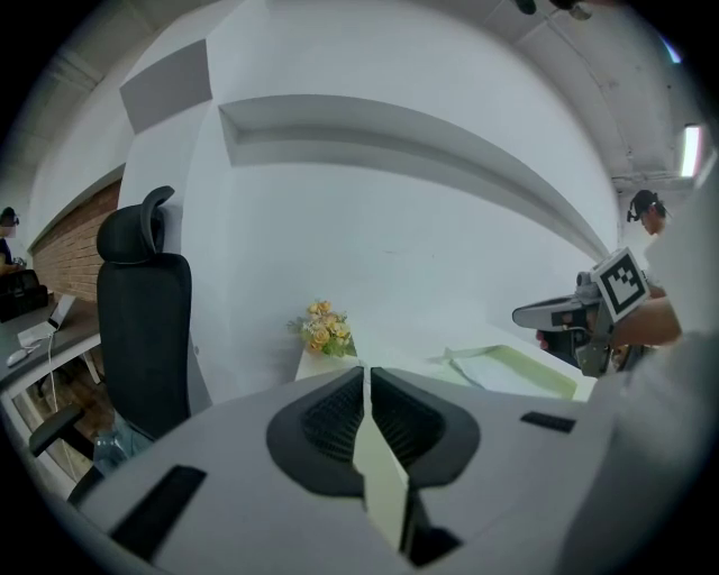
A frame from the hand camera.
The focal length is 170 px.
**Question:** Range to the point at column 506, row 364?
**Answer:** 34.8 cm.

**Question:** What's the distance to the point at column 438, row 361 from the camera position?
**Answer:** 41.2 cm.

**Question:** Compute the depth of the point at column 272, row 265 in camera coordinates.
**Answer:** 52.0 cm.

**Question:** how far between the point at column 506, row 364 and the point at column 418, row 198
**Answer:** 59.5 cm.

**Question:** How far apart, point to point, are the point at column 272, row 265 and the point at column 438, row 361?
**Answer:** 57.9 cm.

